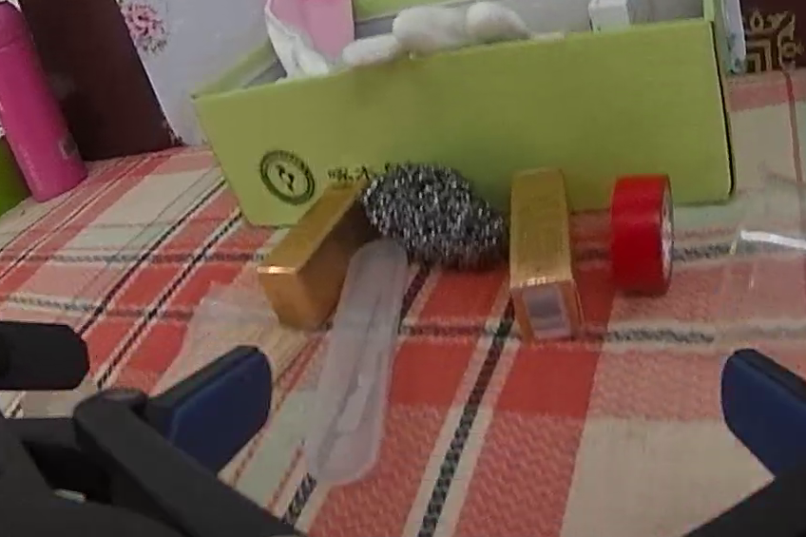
<question>Say the red tape roll at (x=642, y=236) is blown leftward. Does it drift toward the edge or the middle of the image?
A. the middle
B. the edge</question>
<answer>A</answer>
<question>Shove the steel scourer at (x=435, y=217) away from the pink flask at (x=22, y=103): does it go right or left in this picture?
A. left
B. right</question>
<answer>B</answer>
<question>In a horizontally flipped copy of this photo, is the pink flask at (x=22, y=103) to the left or right of the red tape roll at (x=642, y=236)?
A. left
B. right</question>
<answer>B</answer>
<question>Would the pink flask at (x=22, y=103) lead if the red tape roll at (x=642, y=236) and the pink flask at (x=22, y=103) got reeled in toward the camera together?
A. yes
B. no</question>
<answer>B</answer>
